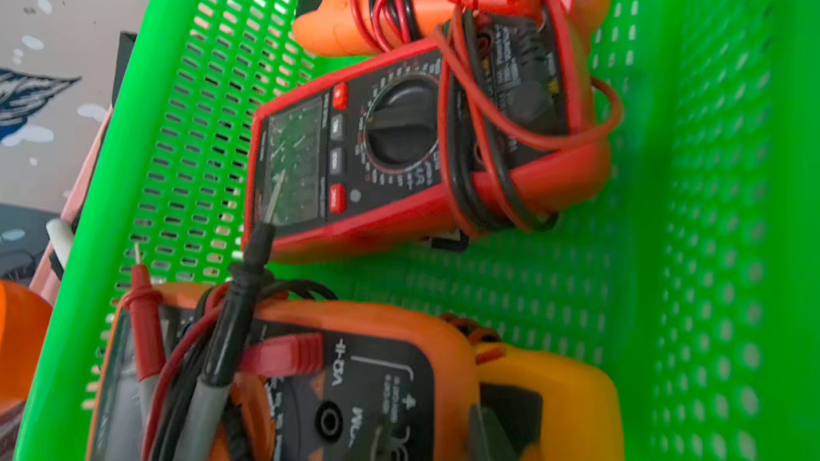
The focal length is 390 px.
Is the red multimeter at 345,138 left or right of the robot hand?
left
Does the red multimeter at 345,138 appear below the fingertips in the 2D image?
no
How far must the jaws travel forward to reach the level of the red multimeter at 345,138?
approx. 3.9 inches
